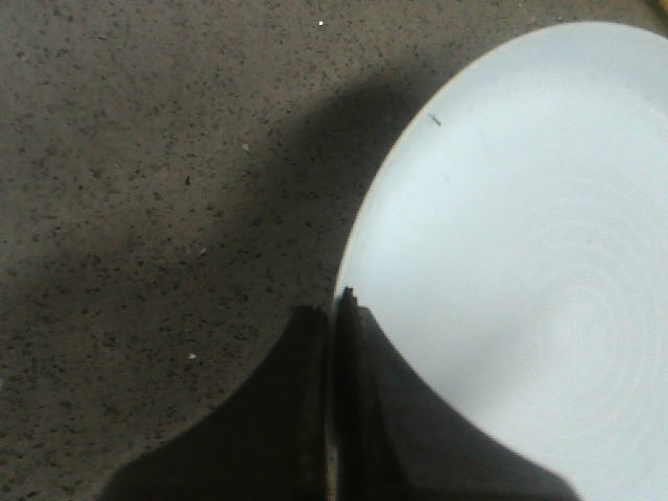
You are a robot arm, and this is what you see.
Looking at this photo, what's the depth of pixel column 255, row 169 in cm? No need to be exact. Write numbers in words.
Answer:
Twenty-two centimetres
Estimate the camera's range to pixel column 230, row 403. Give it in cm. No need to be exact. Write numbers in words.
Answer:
Eight centimetres
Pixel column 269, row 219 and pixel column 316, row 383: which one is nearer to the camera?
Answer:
Pixel column 316, row 383
